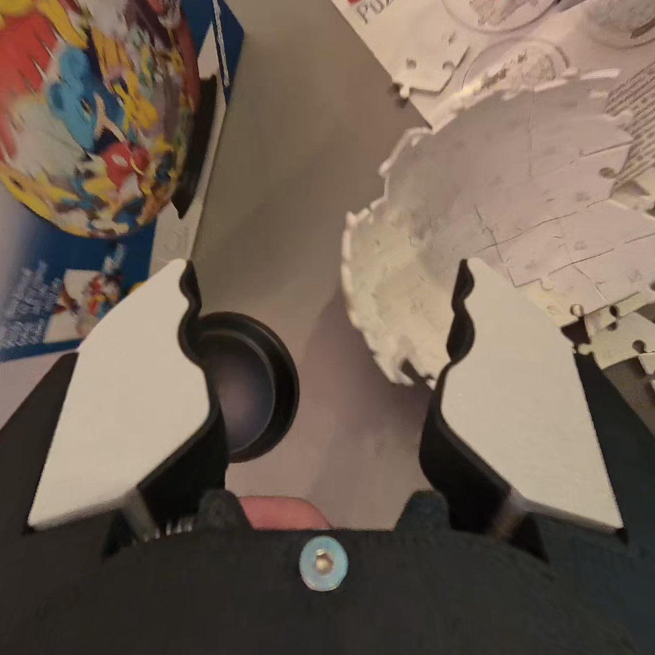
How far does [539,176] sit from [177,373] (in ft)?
0.560

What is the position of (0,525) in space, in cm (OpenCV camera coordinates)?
(-4.6, 2.7, 6.0)

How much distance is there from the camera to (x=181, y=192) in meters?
0.215

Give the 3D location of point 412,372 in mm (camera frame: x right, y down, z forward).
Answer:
(47, 22, 221)

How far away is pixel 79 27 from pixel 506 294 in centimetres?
16.8

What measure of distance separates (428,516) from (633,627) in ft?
0.082

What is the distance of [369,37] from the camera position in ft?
0.695

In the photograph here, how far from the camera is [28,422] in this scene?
0.240ft

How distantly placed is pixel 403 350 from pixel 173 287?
3.88 inches

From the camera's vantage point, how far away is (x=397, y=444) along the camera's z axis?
0.770 ft

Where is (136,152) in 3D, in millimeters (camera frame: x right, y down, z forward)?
(-88, -82, 175)

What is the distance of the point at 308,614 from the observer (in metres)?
0.048

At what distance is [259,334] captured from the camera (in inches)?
9.22

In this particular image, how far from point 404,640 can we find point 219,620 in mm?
20

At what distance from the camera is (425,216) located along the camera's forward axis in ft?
0.570

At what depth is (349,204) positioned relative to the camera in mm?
226

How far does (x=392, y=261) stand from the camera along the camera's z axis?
170 mm
